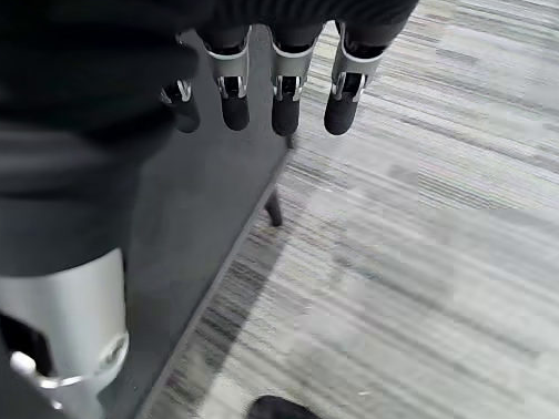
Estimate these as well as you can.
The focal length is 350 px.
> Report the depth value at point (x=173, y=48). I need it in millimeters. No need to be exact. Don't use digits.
sixty-four millimetres
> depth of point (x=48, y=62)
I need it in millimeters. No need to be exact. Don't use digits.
forty-six millimetres
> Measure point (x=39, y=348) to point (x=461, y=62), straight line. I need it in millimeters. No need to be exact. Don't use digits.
nine hundred millimetres
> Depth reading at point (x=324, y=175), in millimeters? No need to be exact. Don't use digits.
seven hundred twelve millimetres
